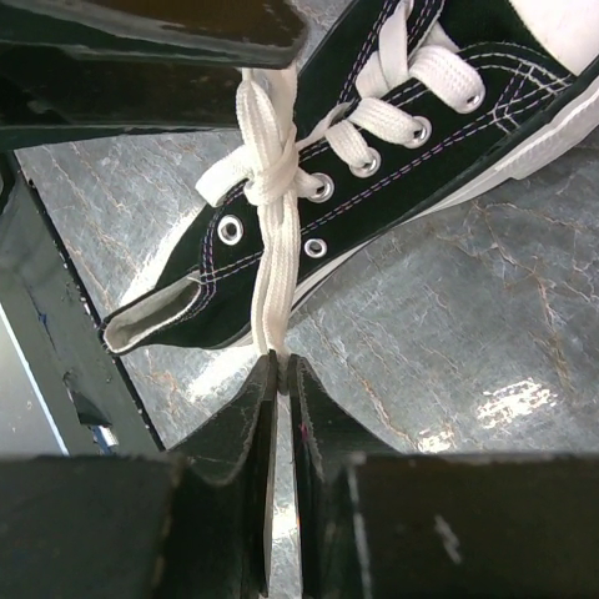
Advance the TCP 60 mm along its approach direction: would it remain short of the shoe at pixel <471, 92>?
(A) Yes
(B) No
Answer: (B) No
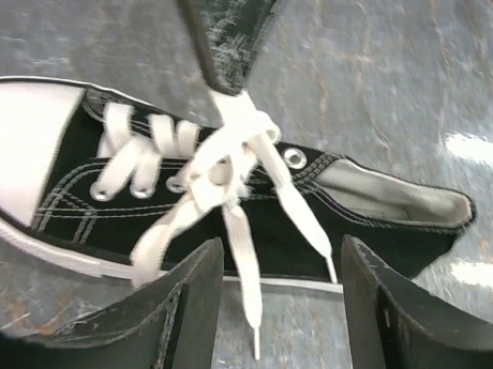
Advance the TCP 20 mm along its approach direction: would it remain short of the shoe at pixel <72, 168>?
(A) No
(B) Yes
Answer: (B) Yes
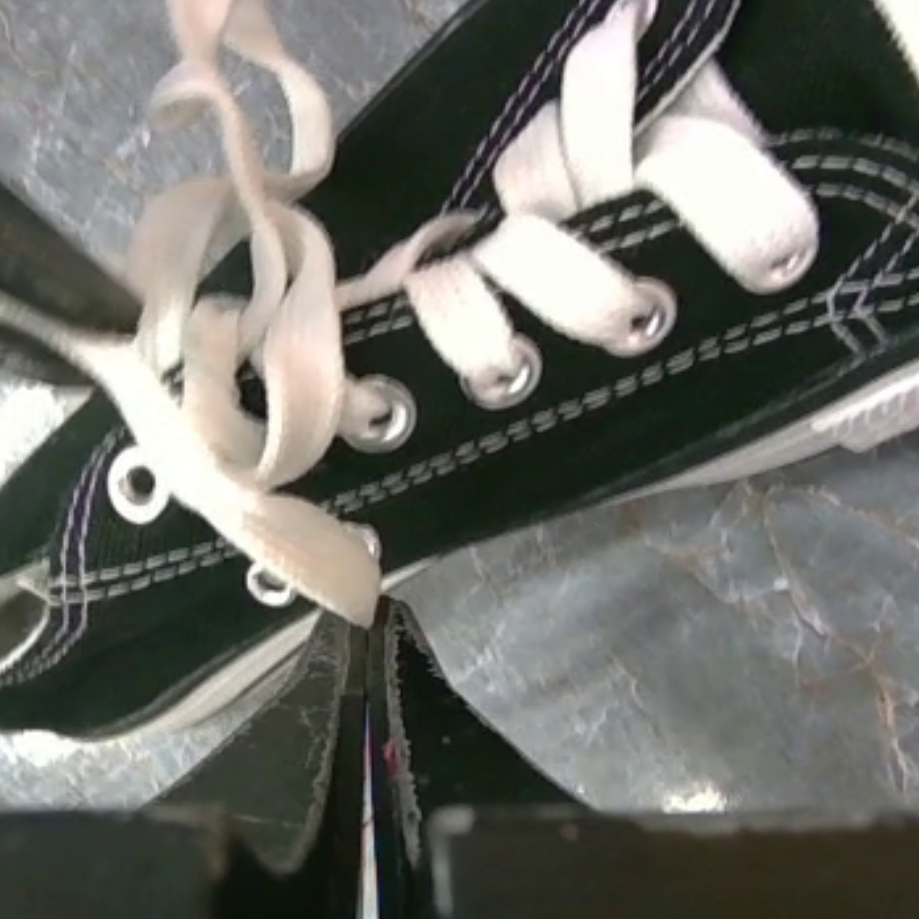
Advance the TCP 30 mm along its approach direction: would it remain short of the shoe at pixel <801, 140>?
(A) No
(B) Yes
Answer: (A) No
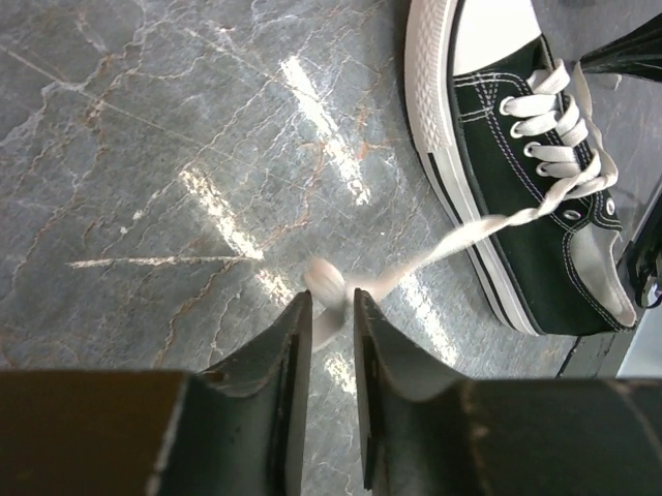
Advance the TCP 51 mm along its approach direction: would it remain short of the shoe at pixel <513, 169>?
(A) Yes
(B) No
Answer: (A) Yes
